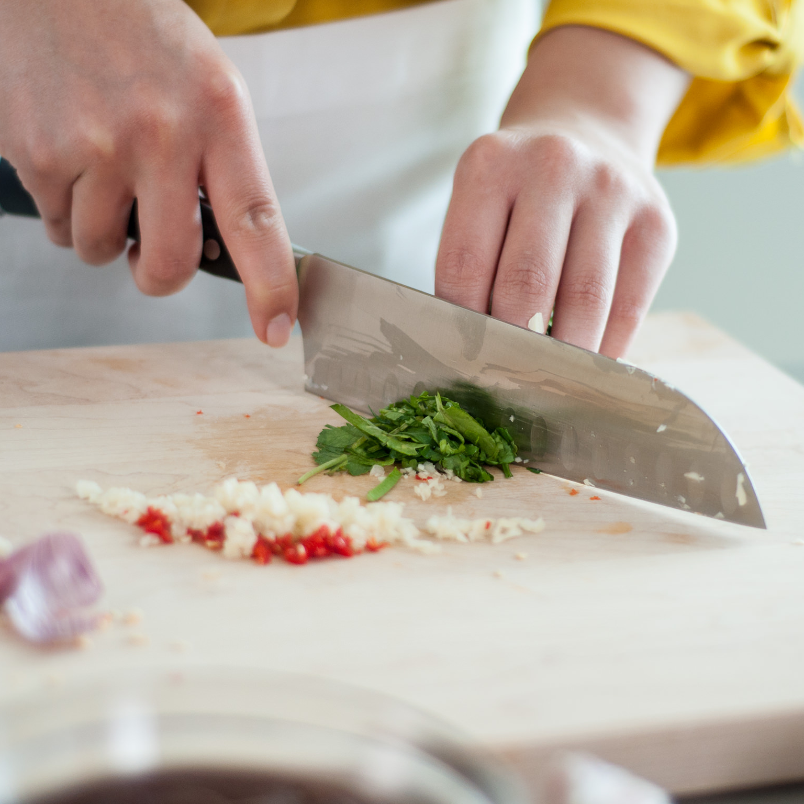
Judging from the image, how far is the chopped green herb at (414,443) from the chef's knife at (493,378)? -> about 3.5 centimeters
